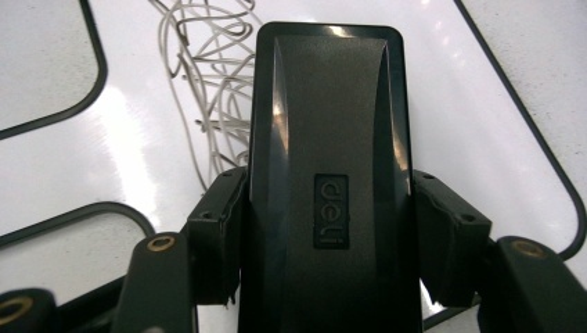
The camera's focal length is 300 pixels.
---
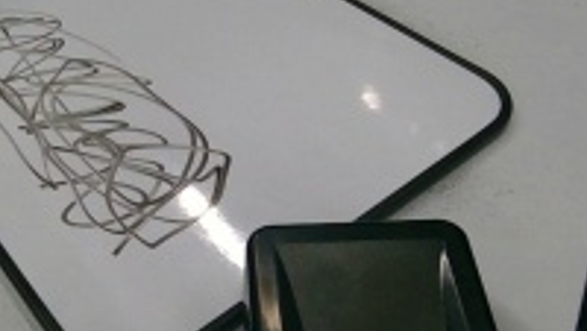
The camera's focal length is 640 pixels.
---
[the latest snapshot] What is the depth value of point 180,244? Estimated at 0.172 m.
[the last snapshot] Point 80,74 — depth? 0.222 m from the camera.
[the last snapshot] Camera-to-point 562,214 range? I'd say 0.191 m.
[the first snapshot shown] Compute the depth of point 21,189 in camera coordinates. Approximately 0.108 m.
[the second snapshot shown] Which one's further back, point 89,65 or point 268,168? Point 89,65.
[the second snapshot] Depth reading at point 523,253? 0.181 m or so.
